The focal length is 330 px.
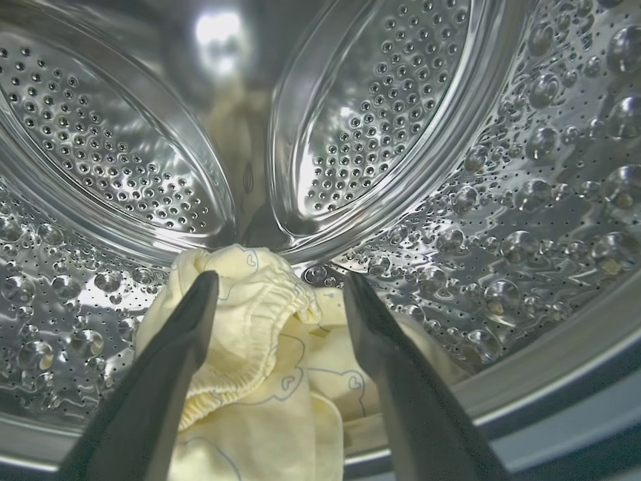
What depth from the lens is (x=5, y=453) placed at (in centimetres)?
13.1

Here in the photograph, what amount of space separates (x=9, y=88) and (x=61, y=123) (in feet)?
0.162

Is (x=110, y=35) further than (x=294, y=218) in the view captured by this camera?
No

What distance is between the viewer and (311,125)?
0.345m

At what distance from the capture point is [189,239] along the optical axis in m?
0.402

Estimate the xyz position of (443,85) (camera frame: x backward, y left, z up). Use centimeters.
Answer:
(-32.4, -11.7, 14.9)

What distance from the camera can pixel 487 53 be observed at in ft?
0.978

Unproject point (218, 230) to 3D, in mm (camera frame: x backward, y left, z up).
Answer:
(-398, 128, 13)

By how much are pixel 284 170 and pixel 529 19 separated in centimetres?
25.2

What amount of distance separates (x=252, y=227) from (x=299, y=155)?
0.109m

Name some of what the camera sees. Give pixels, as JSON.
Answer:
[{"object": "clothes", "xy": [261, 374]}, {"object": "washing machine", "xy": [106, 153]}]

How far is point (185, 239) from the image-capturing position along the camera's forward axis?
0.400 m

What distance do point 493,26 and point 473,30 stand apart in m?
0.015

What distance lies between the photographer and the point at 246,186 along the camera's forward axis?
0.370 metres

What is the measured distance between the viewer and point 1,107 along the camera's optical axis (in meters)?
0.257

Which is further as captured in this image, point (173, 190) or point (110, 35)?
point (173, 190)

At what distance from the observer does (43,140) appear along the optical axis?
0.285 metres

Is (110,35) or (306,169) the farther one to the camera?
(306,169)
